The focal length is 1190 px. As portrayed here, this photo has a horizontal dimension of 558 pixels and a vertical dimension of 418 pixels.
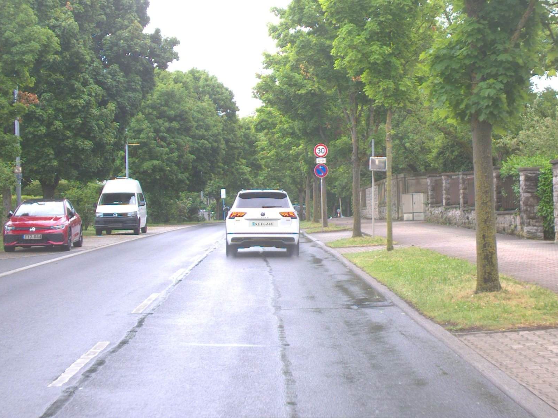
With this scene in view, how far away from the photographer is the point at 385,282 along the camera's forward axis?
1907 centimetres

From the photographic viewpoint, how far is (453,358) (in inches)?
417

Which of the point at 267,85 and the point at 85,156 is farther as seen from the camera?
the point at 267,85

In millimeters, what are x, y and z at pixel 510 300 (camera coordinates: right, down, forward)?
(2657, 1039, 13685)

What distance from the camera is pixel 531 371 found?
943cm

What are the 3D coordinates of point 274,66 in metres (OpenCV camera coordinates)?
(-0.21, -6.47, 54.36)

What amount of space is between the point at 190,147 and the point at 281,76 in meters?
27.8

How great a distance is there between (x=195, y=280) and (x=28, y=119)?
21493 millimetres

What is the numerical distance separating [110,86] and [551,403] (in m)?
39.1

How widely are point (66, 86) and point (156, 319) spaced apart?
3943 centimetres

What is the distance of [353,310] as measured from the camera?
14844 mm

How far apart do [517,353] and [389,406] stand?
2.46 m

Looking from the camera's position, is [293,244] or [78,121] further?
[78,121]

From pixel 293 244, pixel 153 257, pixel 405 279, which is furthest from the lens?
pixel 293 244

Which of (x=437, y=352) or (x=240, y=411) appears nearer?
(x=240, y=411)

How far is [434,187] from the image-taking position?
61886 millimetres

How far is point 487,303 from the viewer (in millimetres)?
13723

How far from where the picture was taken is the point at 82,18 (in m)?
42.0

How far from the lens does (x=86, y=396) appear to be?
8.62 m

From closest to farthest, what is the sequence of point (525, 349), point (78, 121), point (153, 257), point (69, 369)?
1. point (69, 369)
2. point (525, 349)
3. point (153, 257)
4. point (78, 121)

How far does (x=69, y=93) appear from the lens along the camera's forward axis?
147 feet

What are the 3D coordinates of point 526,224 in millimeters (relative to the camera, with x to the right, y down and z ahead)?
(7127, 433, 34371)

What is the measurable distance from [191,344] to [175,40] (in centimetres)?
4448
